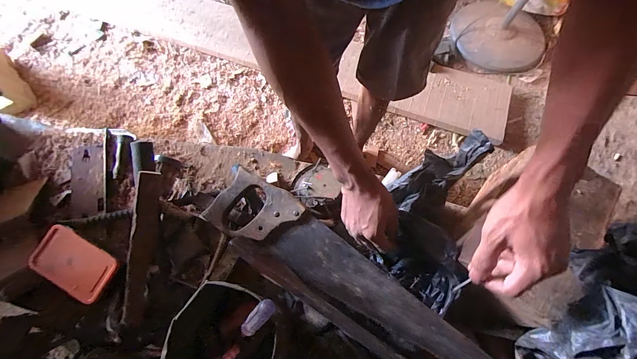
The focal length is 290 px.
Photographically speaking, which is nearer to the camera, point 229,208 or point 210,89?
point 229,208

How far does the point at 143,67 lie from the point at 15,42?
2.904 ft

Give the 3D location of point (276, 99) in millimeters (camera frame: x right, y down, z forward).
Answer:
(-177, -338, 1243)

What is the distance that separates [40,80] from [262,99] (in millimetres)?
1114

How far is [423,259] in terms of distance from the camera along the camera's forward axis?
50.5cm

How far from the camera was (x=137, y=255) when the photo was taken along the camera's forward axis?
488 mm

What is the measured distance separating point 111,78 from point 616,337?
1.721 metres

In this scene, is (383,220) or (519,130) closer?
(383,220)

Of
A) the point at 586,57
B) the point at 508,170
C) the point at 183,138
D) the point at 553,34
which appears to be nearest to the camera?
the point at 586,57

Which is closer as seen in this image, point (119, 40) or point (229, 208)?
point (229, 208)

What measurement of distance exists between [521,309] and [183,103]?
128.8 cm

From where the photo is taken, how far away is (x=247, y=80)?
1.275 metres

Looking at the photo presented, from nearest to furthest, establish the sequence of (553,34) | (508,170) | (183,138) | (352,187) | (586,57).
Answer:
(586,57), (352,187), (508,170), (183,138), (553,34)

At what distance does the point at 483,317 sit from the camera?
0.626 meters

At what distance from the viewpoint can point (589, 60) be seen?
0.844 ft

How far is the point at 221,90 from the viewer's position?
1270 mm

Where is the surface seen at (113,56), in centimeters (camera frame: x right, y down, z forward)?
(-96.9, -58.0, 139.0)

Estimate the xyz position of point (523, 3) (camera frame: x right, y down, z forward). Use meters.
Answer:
(0.845, -0.724, 1.216)

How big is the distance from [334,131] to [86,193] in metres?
0.582

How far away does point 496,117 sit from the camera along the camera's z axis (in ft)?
3.750

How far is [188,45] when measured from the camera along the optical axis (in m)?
1.329

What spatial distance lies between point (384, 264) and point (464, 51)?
1.177 m

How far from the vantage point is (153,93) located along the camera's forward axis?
1.269 metres
